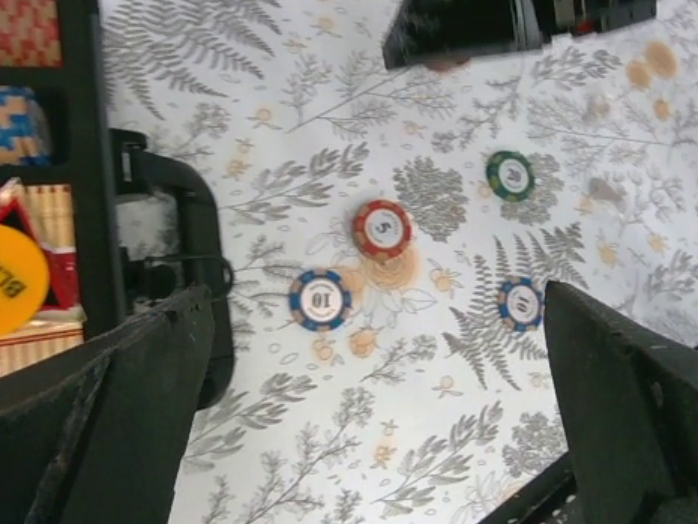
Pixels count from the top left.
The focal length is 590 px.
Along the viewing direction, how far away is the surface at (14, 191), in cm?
around 26.9 centimetres
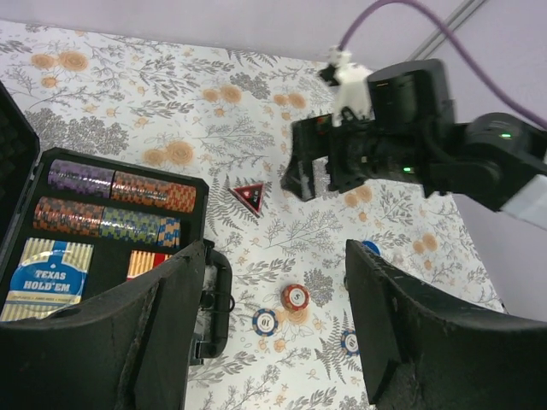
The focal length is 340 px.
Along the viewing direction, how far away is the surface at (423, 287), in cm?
around 9.2 centimetres
